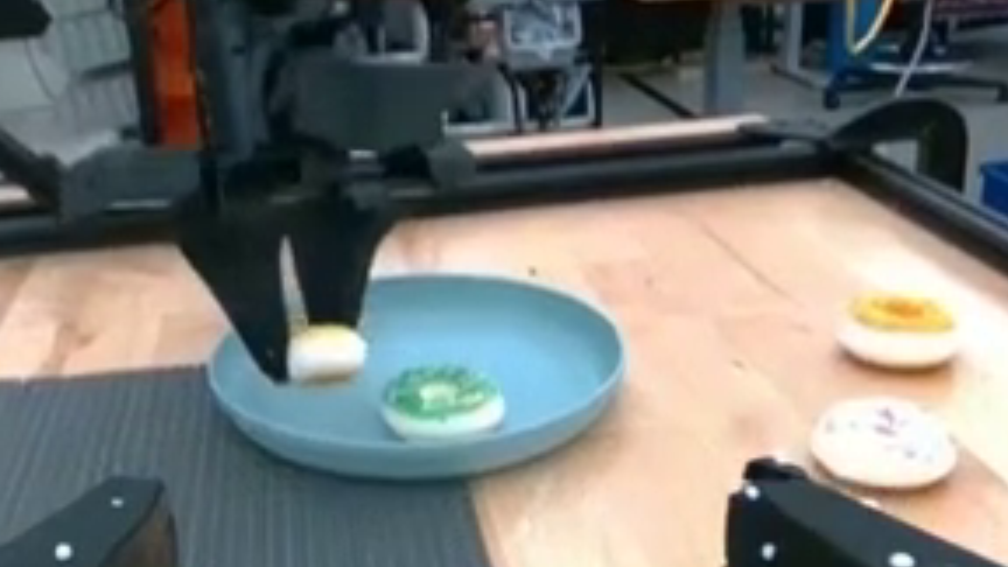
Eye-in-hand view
<question>If you stretched a string from the white donut at (883, 446) straight to the mint-iced donut at (442, 404), how long would it be? Give it in mm. Number only.</question>
<answer>165</answer>
<question>What's the camera's distance to the mint-iced donut at (442, 404)? Give it in mm. Number only.</question>
<answer>467</answer>
<question>Determine the physical width of the white donut at (883, 446). Give it in mm. Number only.</question>
<answer>48</answer>
